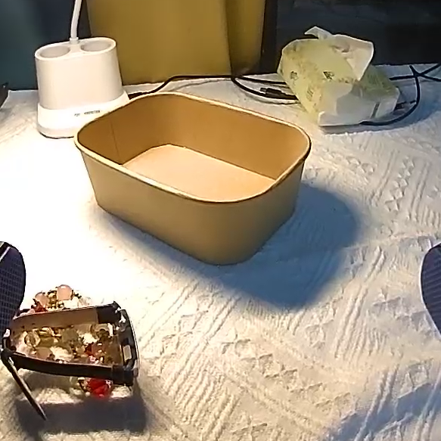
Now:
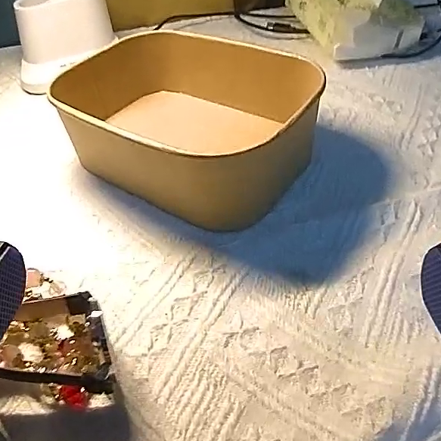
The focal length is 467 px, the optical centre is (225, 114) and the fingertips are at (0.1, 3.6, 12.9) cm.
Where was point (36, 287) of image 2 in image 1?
[67, 301]
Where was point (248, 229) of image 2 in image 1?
[241, 264]
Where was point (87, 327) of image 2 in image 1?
[112, 333]
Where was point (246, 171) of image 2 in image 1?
[241, 216]
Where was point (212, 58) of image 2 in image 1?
[212, 119]
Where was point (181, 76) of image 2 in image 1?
[184, 132]
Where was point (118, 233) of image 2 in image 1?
[132, 262]
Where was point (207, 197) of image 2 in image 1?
[209, 236]
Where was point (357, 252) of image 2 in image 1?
[330, 285]
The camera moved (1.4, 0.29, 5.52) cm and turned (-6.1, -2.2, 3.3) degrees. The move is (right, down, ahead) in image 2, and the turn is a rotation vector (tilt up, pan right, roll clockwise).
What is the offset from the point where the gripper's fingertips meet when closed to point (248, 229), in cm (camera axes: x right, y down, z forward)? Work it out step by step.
In image 1: (241, 264)
Lens distortion: too large to triangulate
Depth ≈ 23.9 cm
Right of the camera = (x - centre x) * depth / focal length = (248 - 225) * 23.9 / 467 = 1.2 cm
Down from the camera = (y - centre y) * depth / focal length = (229 - 114) * 23.9 / 467 = 5.9 cm
Offset = (right, down, depth) - fingertips = (1.2, 5.9, 23.9) - (0.1, 3.6, 12.9) = (1.1, 2.3, 11.0) cm
Between the fingers? no
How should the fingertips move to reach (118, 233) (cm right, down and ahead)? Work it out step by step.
In image 1: (132, 262)
Lens distortion: small
Without the rotation = (132, 262) rotated by (6.1, 2.2, -3.3) degrees = (160, 213)
Disparity in x = 160 - 118 = 42 px
Pixels from centre = 160 - 225 = -65 px
Depth = (focal length * move right - pixels from centre * move ahead) / disparity = (467 * 1.4 - (-65) * 5.52) / 42 = (653.8 - (-358.8)) / 42 = 1012.6 / 42 = 24.1 cm
Right of the camera ≈ -5.7 cm
Down from the camera ≈ 6.4 cm
Offset = (right, down, depth) - fingertips = (-5.7, 6.4, 24.1) - (0.1, 3.6, 12.9) = (-5.8, 2.8, 11.2) cm
Between the fingers? no
